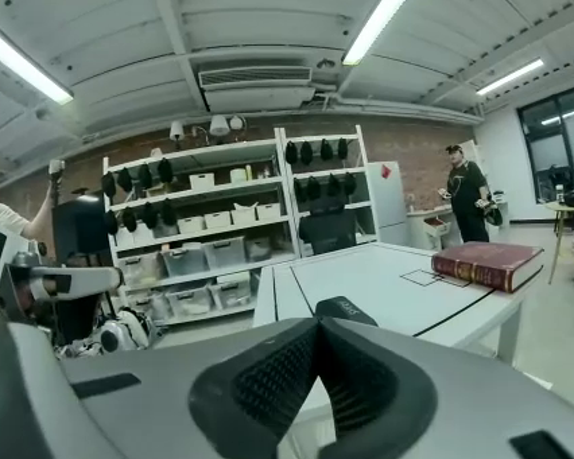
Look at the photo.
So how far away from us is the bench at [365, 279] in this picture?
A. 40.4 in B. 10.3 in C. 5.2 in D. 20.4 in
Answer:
D
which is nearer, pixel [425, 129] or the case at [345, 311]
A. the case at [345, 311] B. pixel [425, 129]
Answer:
A
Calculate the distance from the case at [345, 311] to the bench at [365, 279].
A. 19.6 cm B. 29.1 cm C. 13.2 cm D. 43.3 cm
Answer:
B
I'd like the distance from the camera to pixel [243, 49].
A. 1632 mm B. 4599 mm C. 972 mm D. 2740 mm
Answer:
A
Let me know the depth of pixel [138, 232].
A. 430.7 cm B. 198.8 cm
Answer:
B
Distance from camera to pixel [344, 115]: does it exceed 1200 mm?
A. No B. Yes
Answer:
B
